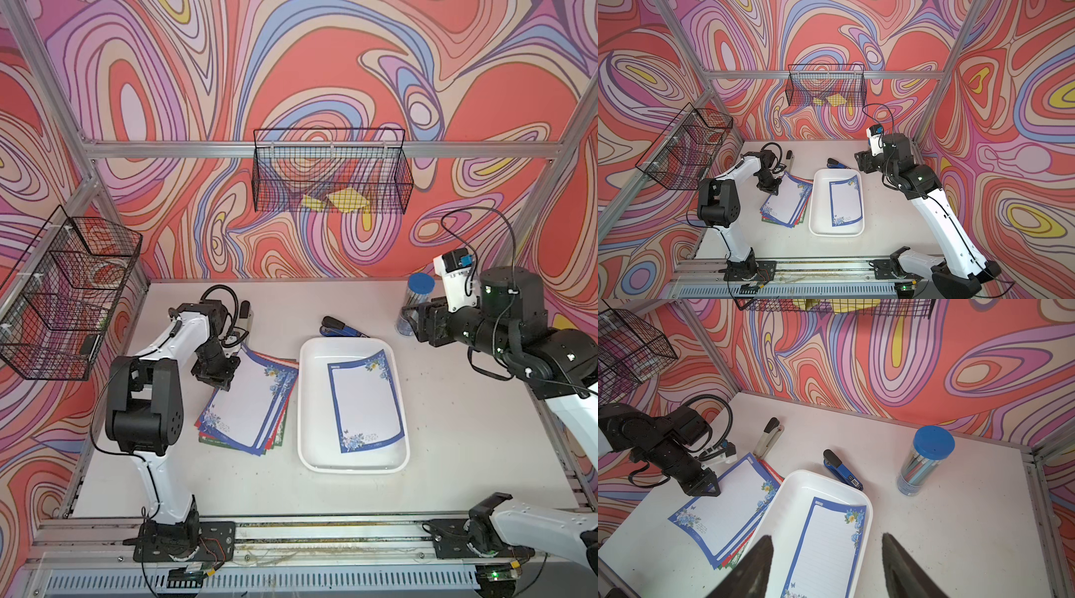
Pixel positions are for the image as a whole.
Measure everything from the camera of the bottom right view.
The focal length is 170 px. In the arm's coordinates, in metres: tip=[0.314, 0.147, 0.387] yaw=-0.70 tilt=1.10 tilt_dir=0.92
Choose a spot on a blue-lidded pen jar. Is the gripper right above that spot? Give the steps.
Blue-lidded pen jar: pixel (923, 459)
Where the gripper would land: (845, 571)
Error right in the image ≈ 0.164 m
Error up in the image ≈ 0.162 m
Image right, in the arm's axes = (cos(yaw), sin(yaw)) = (cos(-0.70), sin(-0.70)) = (0.765, -0.644)
Image up, in the arm's axes = (-sin(yaw), cos(yaw)) = (0.644, 0.765)
Move = error right × image right + error up × image up = 0.164 × (0.765, -0.644) + 0.162 × (0.644, 0.765) = (0.230, 0.018) m
New position = tip + move = (0.314, 0.147) + (0.230, 0.018) = (0.544, 0.165) m
Distance to move = √(0.230² + 0.018²) = 0.231 m
Lined up (within 0.02 m)? 0.231 ≥ 0.02, so no
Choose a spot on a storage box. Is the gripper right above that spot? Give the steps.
Storage box: pixel (794, 495)
Where the gripper would land: (845, 571)
Error right in the image ≈ -0.145 m
Error up in the image ≈ 0.176 m
Image right, in the arm's axes = (cos(yaw), sin(yaw)) = (cos(-0.70), sin(-0.70)) = (0.765, -0.644)
Image up, in the arm's axes = (-sin(yaw), cos(yaw)) = (0.644, 0.765)
Move = error right × image right + error up × image up = -0.145 × (0.765, -0.644) + 0.176 × (0.644, 0.765) = (0.002, 0.228) m
New position = tip + move = (0.314, 0.147) + (0.002, 0.228) = (0.316, 0.375) m
Distance to move = √(0.002² + 0.228²) = 0.228 m
Lined up (within 0.02 m)? 0.228 ≥ 0.02, so no
